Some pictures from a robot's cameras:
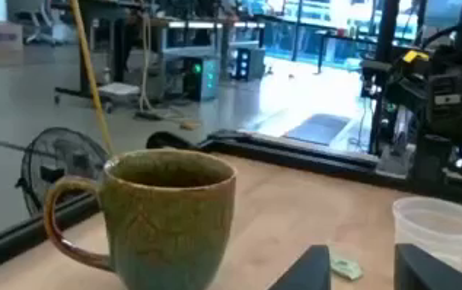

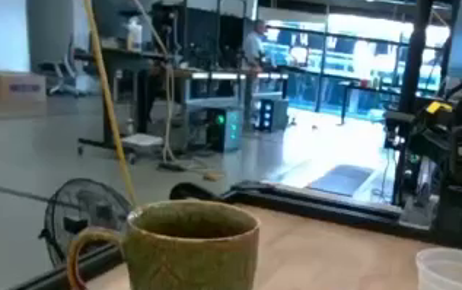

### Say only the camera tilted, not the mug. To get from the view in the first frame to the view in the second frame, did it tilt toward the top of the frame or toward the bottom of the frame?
toward the top of the frame

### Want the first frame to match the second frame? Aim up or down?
up

